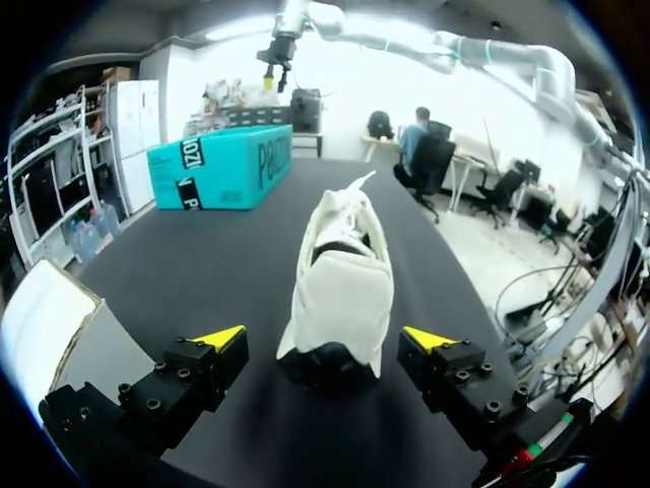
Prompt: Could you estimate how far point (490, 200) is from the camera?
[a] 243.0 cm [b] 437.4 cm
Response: [a] 243.0 cm

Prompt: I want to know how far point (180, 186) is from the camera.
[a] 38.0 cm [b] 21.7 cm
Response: [a] 38.0 cm

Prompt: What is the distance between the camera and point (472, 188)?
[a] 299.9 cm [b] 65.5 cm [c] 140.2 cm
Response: [a] 299.9 cm

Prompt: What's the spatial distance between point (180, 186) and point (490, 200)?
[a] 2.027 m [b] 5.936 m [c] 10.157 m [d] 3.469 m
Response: [d] 3.469 m

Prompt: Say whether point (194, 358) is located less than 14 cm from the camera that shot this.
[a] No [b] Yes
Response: [b] Yes

